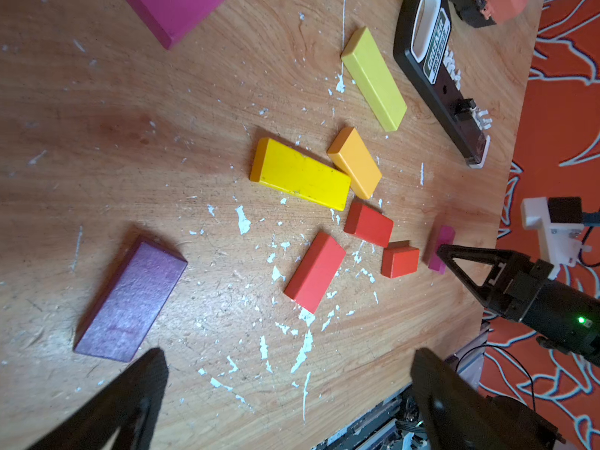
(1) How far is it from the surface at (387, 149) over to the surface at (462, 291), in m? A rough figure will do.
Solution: ~0.36 meters
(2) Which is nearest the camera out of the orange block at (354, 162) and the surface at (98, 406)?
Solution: The surface at (98, 406)
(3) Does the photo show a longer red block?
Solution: Yes
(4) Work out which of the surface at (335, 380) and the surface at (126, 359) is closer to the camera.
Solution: The surface at (126, 359)
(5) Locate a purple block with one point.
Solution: (131, 298)
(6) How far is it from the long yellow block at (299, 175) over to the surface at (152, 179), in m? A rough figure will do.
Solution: ~0.10 meters
